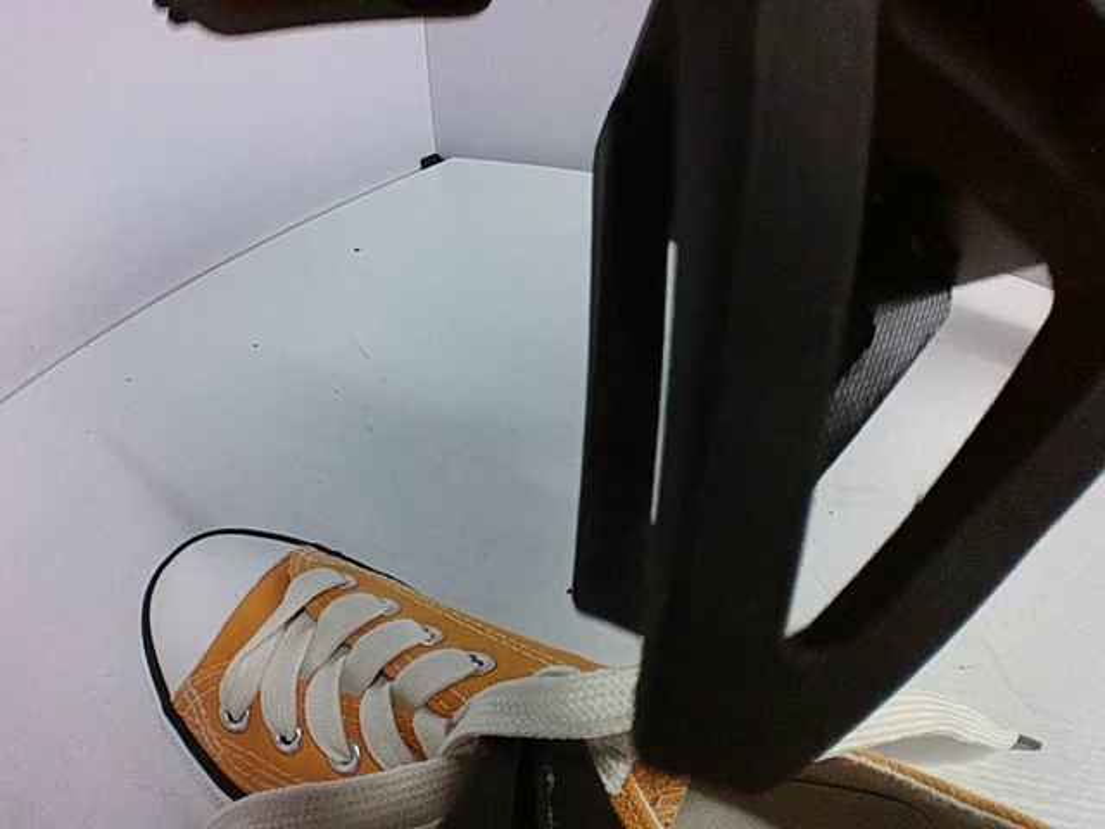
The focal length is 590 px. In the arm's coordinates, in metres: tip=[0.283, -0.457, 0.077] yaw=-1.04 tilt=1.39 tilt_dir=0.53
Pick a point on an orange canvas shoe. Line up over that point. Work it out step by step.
Orange canvas shoe: pixel (332, 698)
Where the gripper would land: (547, 806)
Gap right in the picture ≈ -0.047 m
Gap up in the picture ≈ 0.009 m
Picture right, in the arm's axes = (cos(yaw), sin(yaw)) = (cos(-1.04), sin(-1.04)) = (0.506, -0.862)
Picture up, in the arm's axes = (-sin(yaw), cos(yaw)) = (0.862, 0.506)
Move = gap right × picture right + gap up × picture up = -0.047 × (0.506, -0.862) + 0.009 × (0.862, 0.506) = (-0.016, 0.045) m
Target = tip + move = (0.283, -0.457) + (-0.016, 0.045) = (0.267, -0.412) m
Length of the move = √((-0.016)² + 0.045²) = 0.048 m
Already lined up (within 0.02 m)? 0.048 ≥ 0.02, so no
